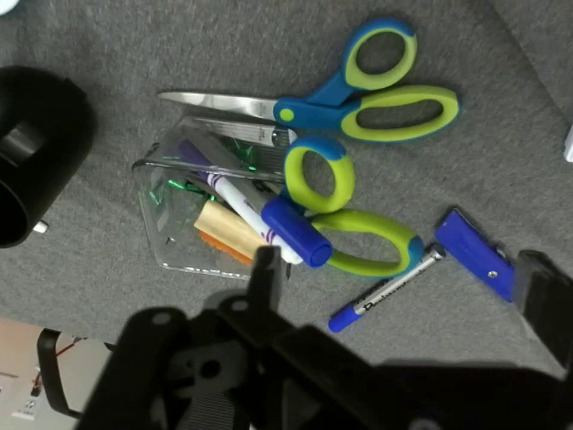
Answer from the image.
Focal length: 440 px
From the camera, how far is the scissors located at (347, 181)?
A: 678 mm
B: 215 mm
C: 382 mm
B

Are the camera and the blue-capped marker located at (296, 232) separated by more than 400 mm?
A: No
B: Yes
A

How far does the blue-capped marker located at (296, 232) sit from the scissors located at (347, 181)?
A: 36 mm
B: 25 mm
A

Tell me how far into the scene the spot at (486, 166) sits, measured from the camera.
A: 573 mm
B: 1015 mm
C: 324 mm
C

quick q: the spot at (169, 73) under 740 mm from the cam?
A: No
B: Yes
B

